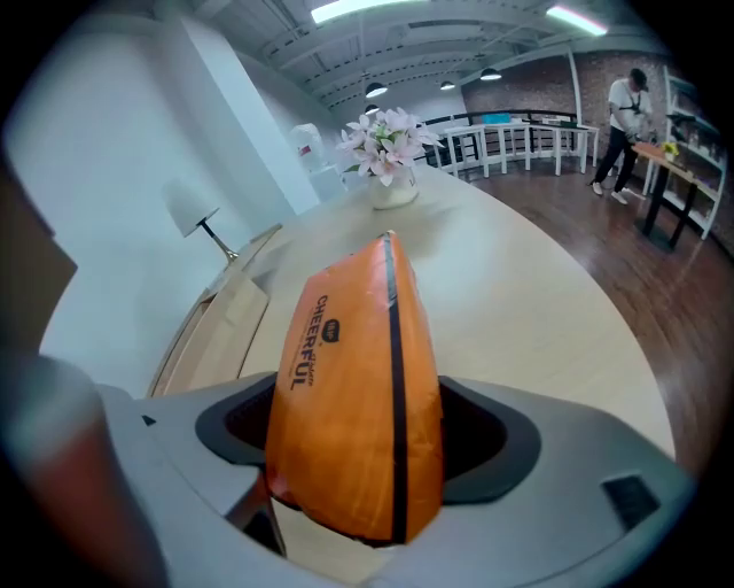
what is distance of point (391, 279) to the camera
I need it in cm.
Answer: 11.2 cm
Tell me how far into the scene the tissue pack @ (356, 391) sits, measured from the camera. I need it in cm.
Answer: 8.3 cm
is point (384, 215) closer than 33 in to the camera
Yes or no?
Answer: yes
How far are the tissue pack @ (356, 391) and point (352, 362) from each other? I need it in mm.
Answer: 16 mm
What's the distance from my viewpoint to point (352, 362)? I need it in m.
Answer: 0.094 m
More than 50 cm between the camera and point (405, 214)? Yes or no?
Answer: no
